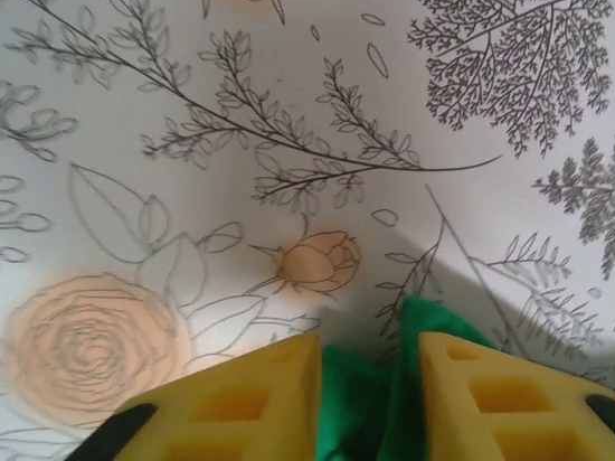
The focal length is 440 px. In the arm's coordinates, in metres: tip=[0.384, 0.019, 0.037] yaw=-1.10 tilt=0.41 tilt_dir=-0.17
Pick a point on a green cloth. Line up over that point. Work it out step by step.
Green cloth: at (369, 398)
Spot straight below the gripper: (348, 314)
Offset right in the image: about 0.003 m
Offset up in the image: about -0.020 m
Image right, in the arm's axes = (cos(yaw), sin(yaw)) = (cos(-1.10), sin(-1.10)) = (0.454, -0.891)
Image up, in the arm's axes = (-sin(yaw), cos(yaw)) = (0.891, 0.454)
Move = offset right * image right + offset up * image up = 0.003 * (0.454, -0.891) + (-0.020) * (0.891, 0.454) = (-0.016, -0.012) m
Target = tip + move = (0.384, 0.019) + (-0.016, -0.012) = (0.368, 0.007) m
Distance to move = sqrt((-0.016)^2 + (-0.012)^2) = 0.02000 m
Already lined up (within 0.02 m)? 0.02000 >= 0.02, so no
